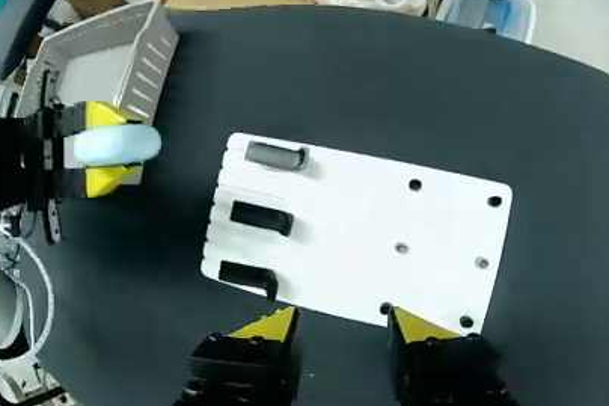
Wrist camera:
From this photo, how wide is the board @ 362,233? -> 16.0 cm
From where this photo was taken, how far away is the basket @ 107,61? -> 38.7 cm
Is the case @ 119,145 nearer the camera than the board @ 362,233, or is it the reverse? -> the case
